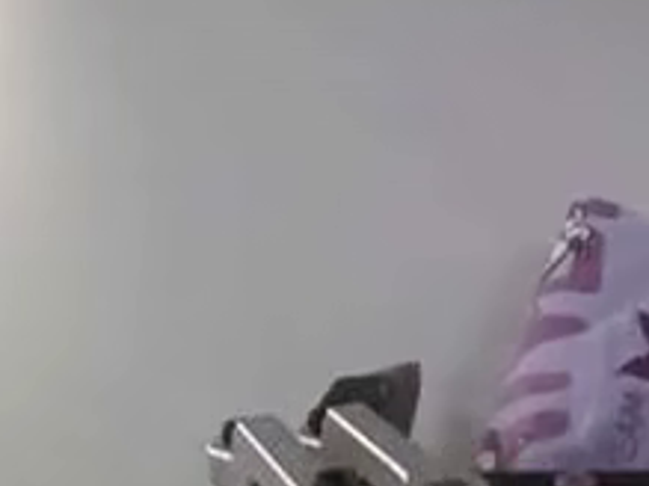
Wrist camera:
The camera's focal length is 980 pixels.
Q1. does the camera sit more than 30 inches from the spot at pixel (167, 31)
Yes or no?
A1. no

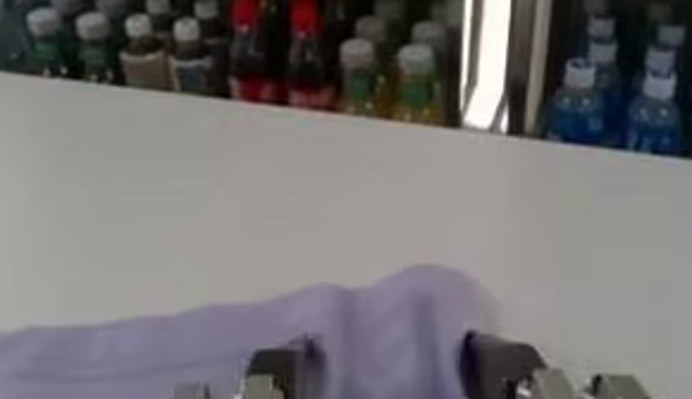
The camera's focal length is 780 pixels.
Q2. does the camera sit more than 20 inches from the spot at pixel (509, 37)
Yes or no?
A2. yes

